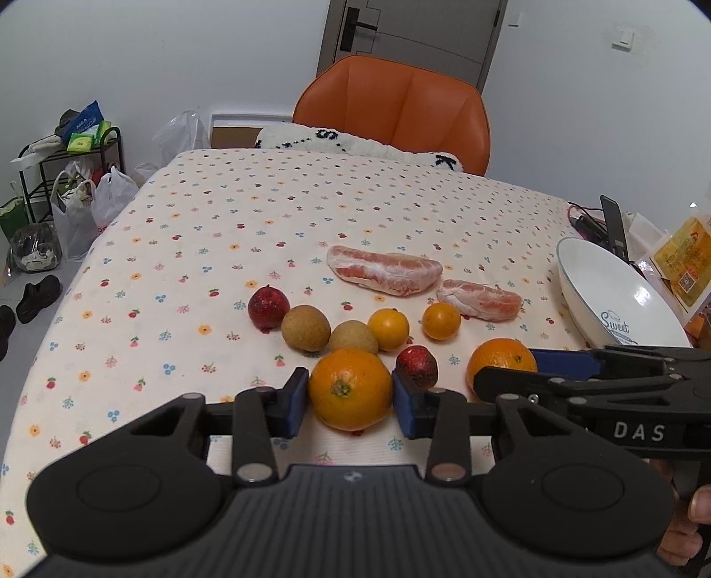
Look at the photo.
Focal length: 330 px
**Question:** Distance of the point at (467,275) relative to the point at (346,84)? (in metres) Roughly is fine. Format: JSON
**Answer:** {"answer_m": 0.67}

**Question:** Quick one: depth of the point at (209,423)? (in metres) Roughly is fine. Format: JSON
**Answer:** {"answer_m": 0.09}

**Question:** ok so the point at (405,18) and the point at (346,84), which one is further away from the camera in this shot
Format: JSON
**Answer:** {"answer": "point at (405,18)"}

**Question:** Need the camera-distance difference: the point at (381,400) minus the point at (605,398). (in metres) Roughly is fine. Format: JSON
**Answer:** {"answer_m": 0.04}

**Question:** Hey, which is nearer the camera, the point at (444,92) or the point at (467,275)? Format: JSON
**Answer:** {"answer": "point at (467,275)"}

